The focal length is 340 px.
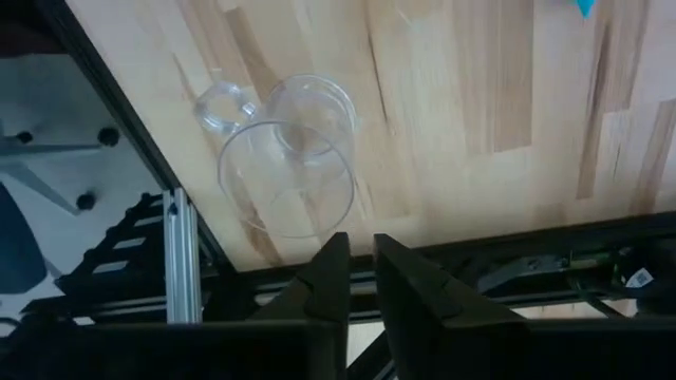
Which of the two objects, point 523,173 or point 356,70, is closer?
point 356,70

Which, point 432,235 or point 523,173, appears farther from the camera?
point 432,235

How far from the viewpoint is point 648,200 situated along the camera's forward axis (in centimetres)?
25.5

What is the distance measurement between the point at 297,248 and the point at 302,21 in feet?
0.629

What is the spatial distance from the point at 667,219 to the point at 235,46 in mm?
335

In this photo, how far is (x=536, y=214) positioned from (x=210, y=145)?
0.258m

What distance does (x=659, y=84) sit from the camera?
0.207m

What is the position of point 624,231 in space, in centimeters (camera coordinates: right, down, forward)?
(22.0, 3.2, 26.0)

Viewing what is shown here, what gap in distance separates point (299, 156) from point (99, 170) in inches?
41.47

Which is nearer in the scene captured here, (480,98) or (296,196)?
(480,98)

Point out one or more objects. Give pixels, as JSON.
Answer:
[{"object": "clear glass cup", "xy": [290, 158]}]

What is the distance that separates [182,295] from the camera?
28.6 centimetres

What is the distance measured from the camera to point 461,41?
20.2 cm

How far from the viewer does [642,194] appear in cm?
25.2

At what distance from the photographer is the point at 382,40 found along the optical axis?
0.206 meters

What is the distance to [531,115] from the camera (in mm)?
224

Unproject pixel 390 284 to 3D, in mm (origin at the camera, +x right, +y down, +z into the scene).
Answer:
(14, 24, 89)

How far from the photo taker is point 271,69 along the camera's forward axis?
22.2 cm
